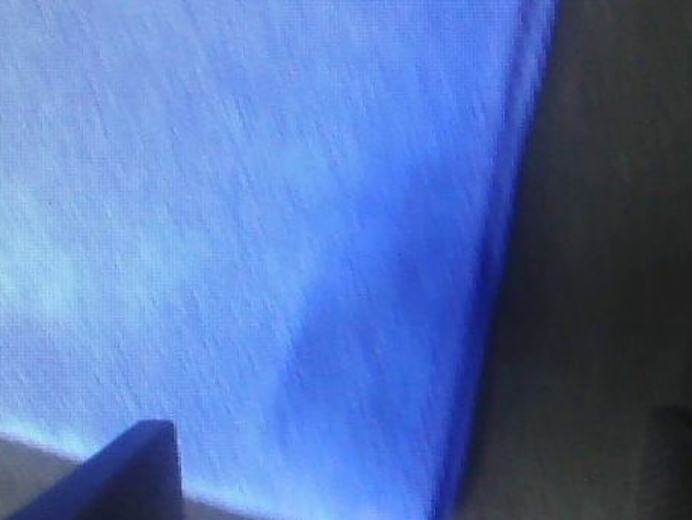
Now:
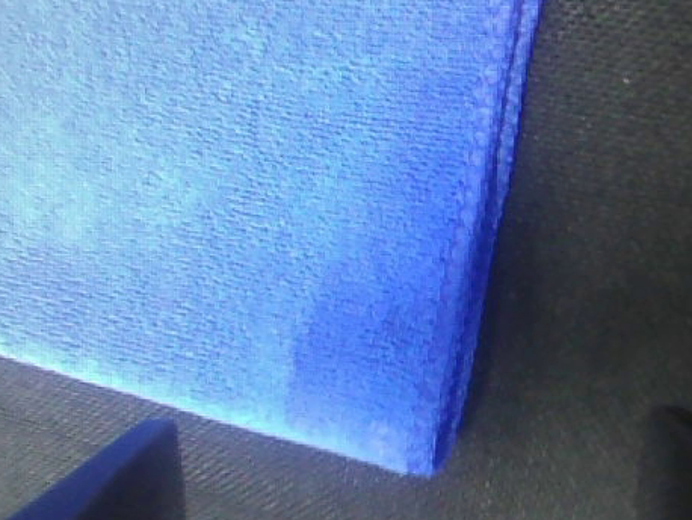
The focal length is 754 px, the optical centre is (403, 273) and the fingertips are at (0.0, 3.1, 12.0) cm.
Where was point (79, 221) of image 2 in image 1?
[58, 295]
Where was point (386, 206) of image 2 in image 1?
[370, 278]
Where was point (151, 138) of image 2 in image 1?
[130, 214]
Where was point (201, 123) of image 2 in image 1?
[181, 201]
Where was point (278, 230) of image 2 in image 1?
[263, 309]
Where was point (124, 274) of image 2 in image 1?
[105, 348]
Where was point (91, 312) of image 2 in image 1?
[72, 385]
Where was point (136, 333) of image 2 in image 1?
[118, 406]
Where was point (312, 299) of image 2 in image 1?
[299, 380]
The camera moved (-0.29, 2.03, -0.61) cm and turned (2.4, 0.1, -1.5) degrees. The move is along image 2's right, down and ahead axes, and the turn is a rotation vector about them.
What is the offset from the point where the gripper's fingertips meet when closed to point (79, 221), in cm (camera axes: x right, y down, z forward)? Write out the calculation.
Same point in image 1: (58, 295)
Lens distortion: small
With the camera's turn undone = (58, 295) rotated by (-2.4, -0.1, 1.5) degrees = (55, 318)
Disparity in y = 318 - 221 = 97 px
Pixels from centre = 318 - 273 = 45 px
Depth = (focal length * move down - pixels from centre * move ahead) / disparity = (754 * 2.03 - 45 * (-0.61)) / 97 = (1530.62 - (-27.45)) / 97 = 1558.07 / 97 = 16.1 cm
Right of the camera = (x - centre x) * depth / focal length = (79 - 403) * 16.1 / 754 = -6.9 cm
Down from the camera = (y - centre y) * depth / focal length = (221 - 273) * 16.1 / 754 = -1.1 cm
From the fingertips = (right, down, depth) - fingertips = (-6.9, -1.1, 16.1) - (0.0, 3.1, 12.0) = (-6.9, -4.2, 4.1) cm
Between the fingers? no
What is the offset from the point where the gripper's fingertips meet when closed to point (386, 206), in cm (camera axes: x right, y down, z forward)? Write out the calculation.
Same point in image 1: (370, 278)
Lens distortion: small
With the camera's turn undone = (370, 278) rotated by (-2.4, -0.1, 1.5) degrees = (368, 309)
Disparity in y = 309 - 206 = 103 px
Pixels from centre = 309 - 273 = 36 px
Depth = (focal length * move down - pixels from centre * move ahead) / disparity = (754 * 2.03 - 36 * (-0.61)) / 103 = (1530.62 - (-21.96)) / 103 = 1552.58 / 103 = 15.1 cm
Right of the camera = (x - centre x) * depth / focal length = (386 - 403) * 15.1 / 754 = -0.3 cm
Down from the camera = (y - centre y) * depth / focal length = (206 - 273) * 15.1 / 754 = -1.3 cm
From the fingertips = (right, down, depth) - fingertips = (-0.3, -1.3, 15.1) - (0.0, 3.1, 12.0) = (-0.3, -4.4, 3.1) cm
Between the fingers? no
